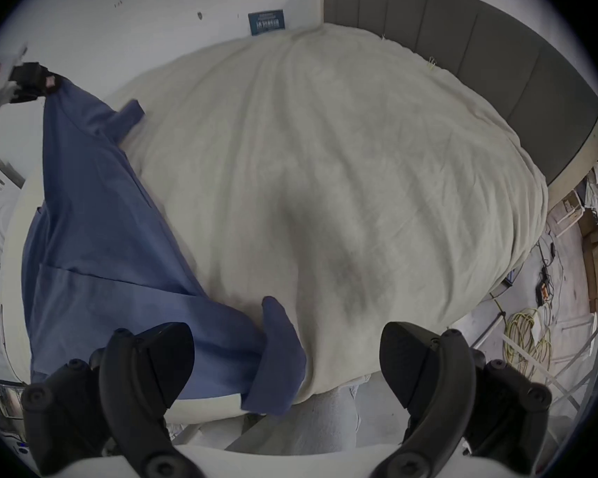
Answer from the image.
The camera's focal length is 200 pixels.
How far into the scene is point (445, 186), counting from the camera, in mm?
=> 189 mm
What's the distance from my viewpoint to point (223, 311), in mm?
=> 159 mm
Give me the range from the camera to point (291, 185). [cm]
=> 19.1 cm
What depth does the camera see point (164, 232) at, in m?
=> 0.172 m
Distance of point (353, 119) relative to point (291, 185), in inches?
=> 5.5 in
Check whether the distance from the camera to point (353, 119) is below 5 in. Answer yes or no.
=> no
